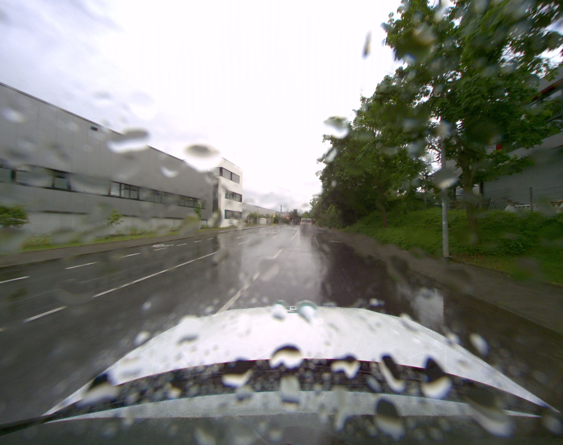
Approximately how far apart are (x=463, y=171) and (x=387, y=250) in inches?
187

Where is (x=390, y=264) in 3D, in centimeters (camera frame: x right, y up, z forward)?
(394, -149, 807)

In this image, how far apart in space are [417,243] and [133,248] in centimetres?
1412

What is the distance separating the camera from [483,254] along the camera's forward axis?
25.9 feet

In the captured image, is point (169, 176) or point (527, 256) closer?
point (527, 256)

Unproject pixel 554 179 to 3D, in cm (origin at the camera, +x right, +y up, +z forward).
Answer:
(1361, 211, 1070)

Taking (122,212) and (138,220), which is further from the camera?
(138,220)

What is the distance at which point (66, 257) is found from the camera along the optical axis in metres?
9.15

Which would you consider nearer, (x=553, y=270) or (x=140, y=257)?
(x=553, y=270)

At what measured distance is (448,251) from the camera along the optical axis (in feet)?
26.3

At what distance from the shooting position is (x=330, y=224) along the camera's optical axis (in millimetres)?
38403

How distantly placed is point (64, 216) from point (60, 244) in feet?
19.1

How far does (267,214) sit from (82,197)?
199 feet

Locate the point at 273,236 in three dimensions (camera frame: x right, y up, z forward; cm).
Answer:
(-67, -128, 2169)

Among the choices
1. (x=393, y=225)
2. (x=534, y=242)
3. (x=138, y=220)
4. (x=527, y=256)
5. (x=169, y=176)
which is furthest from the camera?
(x=169, y=176)

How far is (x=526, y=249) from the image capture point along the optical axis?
7.36 meters

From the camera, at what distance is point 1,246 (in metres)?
11.7

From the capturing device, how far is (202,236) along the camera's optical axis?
20121 mm

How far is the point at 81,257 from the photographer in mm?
9533

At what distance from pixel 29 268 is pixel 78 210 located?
13.4 meters

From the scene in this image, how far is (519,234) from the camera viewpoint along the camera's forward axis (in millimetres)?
7606

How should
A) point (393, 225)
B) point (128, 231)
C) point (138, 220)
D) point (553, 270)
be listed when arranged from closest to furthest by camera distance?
point (553, 270) < point (393, 225) < point (128, 231) < point (138, 220)

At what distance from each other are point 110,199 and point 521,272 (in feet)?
86.6
